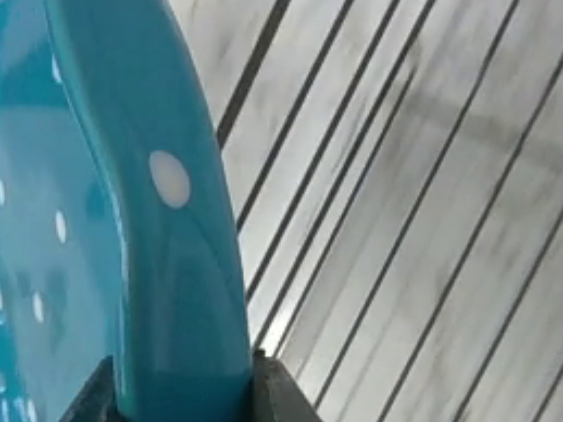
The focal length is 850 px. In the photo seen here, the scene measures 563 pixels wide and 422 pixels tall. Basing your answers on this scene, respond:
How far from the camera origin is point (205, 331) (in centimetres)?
12.1

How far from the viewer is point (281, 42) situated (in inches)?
18.84

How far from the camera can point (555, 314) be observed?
1.340ft

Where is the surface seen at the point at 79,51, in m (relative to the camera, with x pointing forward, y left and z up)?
(0.122, 0.029, 0.023)

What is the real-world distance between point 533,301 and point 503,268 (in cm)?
2.1

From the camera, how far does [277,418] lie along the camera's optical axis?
110 mm

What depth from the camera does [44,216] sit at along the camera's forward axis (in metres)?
0.20

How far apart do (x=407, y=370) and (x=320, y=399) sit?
0.05 metres

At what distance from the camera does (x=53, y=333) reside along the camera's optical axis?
0.20 m

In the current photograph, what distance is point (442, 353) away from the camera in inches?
16.60

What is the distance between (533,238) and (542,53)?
0.09 meters

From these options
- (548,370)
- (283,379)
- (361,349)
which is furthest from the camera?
(361,349)

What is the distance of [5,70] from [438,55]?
11.08 inches

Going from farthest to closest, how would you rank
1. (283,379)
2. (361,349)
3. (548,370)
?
(361,349)
(548,370)
(283,379)

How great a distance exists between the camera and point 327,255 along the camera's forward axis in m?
0.45

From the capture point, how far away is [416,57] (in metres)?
0.45

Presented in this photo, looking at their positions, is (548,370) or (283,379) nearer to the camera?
(283,379)

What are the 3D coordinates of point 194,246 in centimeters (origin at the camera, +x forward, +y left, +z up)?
(12.3, 1.3, -0.5)

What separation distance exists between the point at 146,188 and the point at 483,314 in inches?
12.79

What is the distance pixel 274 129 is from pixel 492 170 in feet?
0.39

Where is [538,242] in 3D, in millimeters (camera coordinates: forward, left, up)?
(417, -121, -16)
